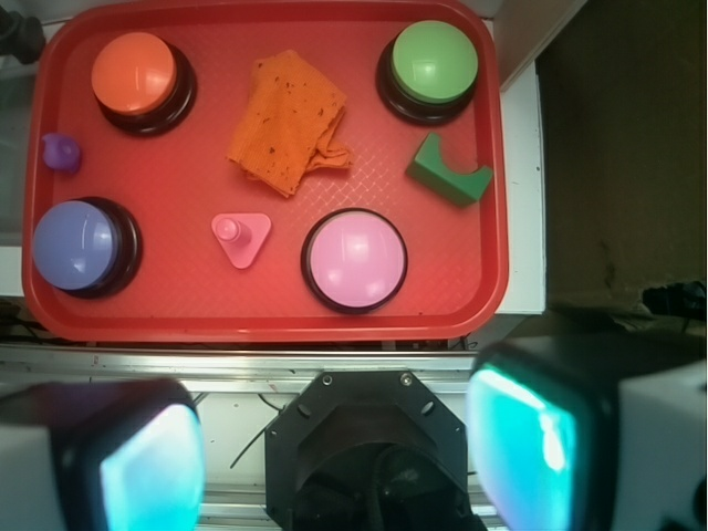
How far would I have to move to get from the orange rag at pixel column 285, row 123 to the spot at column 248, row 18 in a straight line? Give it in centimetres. roughly 11.2 centimetres
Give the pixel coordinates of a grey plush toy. I'd need a view that shows the grey plush toy, and this one doesn't.
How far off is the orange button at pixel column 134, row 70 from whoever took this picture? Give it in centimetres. roughly 25.9 centimetres
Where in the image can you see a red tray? column 267, row 314
